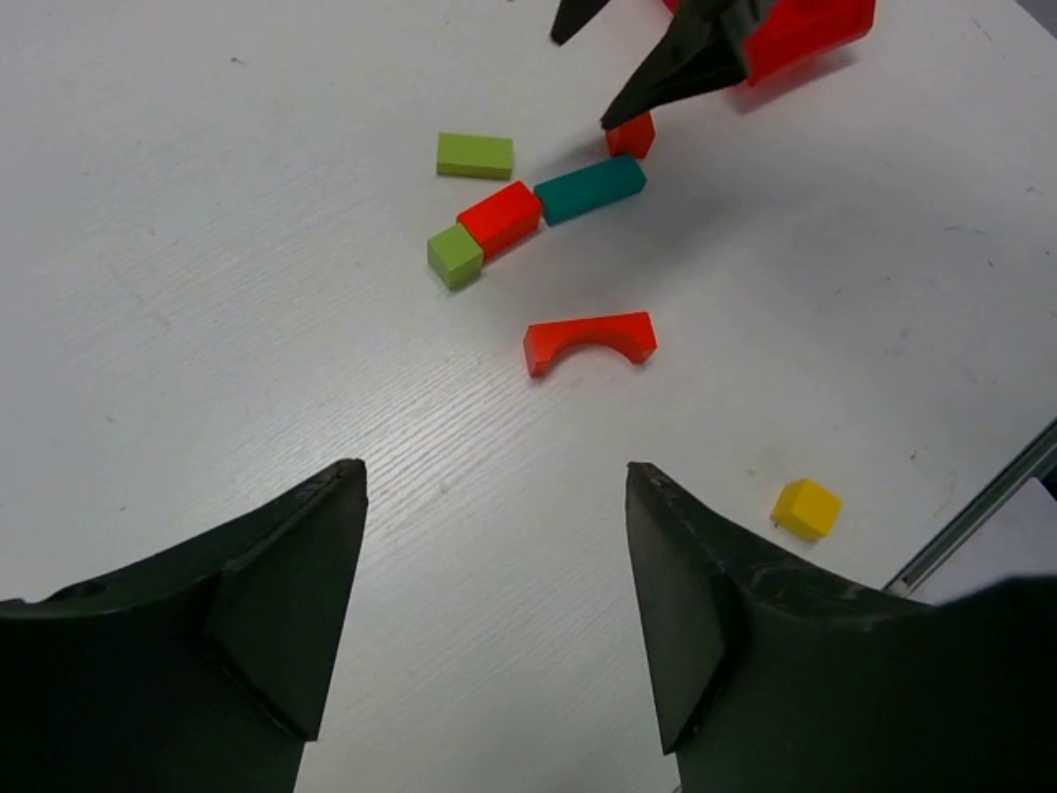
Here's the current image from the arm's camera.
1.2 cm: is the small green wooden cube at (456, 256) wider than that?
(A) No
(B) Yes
(B)
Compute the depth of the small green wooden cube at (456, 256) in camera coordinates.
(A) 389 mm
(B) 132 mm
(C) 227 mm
(A)
